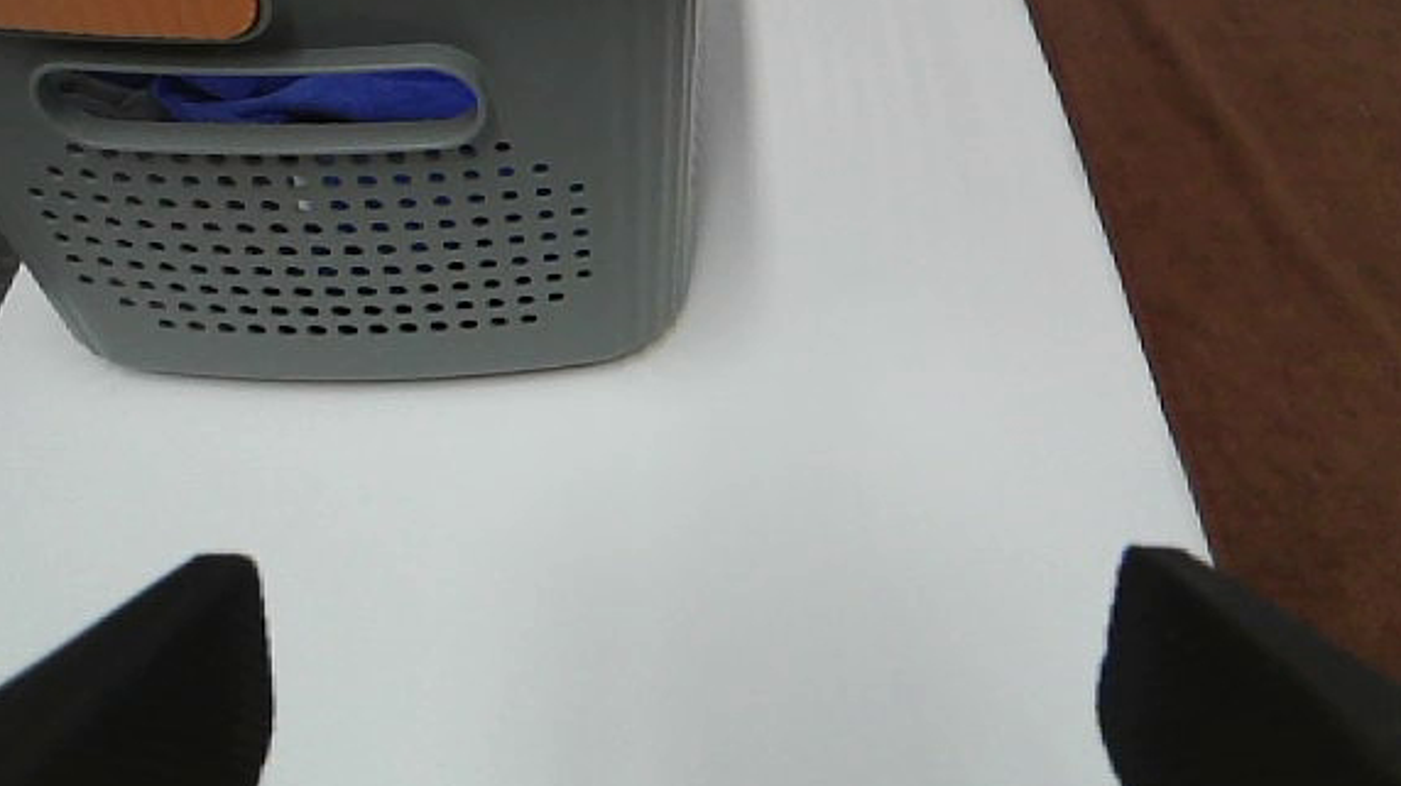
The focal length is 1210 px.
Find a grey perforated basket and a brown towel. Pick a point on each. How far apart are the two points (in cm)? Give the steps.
Grey perforated basket: pixel (513, 236), depth ≈ 38.8 cm
Brown towel: pixel (1255, 11), depth ≈ 60.0 cm
Offset in the image plane ≈ 35.8 cm
Depth offset = 60.0 − 38.8 = 21.2 cm
Distance = √(offset in the image plane² + depth offset²) = √(35.8² + 21.2²) = 41.6 cm
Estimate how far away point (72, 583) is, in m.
0.394
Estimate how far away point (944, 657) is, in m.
0.377
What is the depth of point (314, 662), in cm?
37.7
